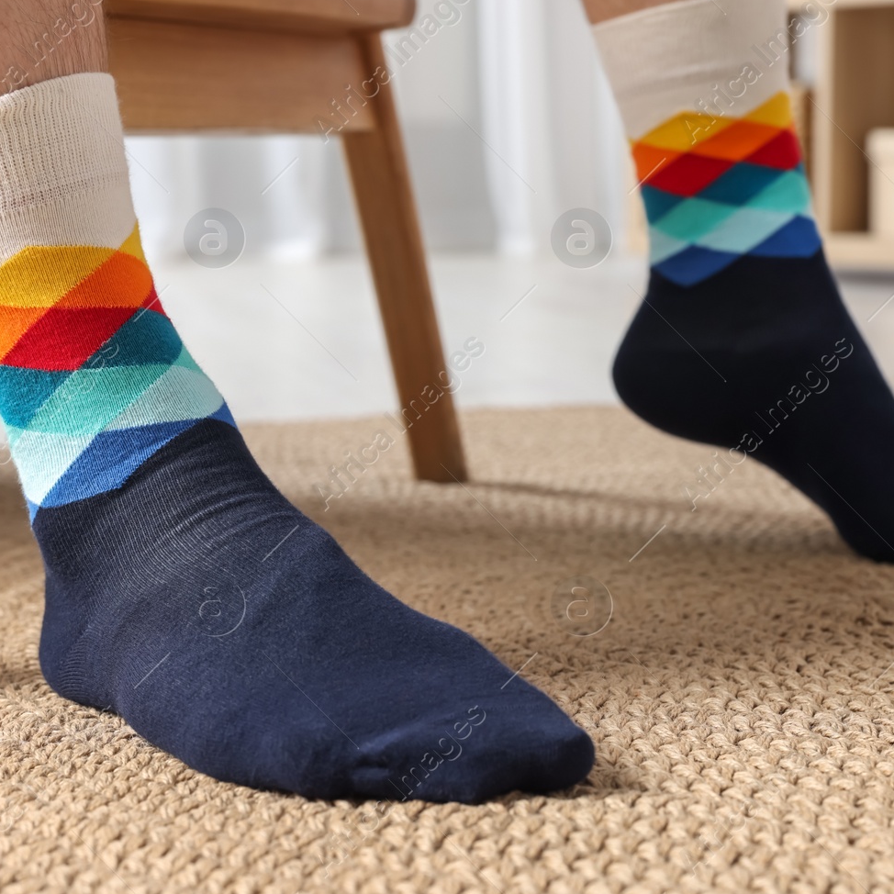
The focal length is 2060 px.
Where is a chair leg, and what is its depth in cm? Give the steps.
Location: (405, 285)
Opposite edges: (361, 43), (440, 479)
Apparent size = √((440 - 361)² + (479 - 43)²) = 443 px
Real size ≈ 28.1 cm
Distance from the camera = focal length × real size / apparent size = 2060 × 28.1 / 443 = 130.7 cm
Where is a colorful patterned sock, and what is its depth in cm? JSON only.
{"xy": [184, 497], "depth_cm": 79.2}
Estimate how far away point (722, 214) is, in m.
1.02
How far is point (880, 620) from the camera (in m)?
0.91
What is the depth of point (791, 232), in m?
1.01
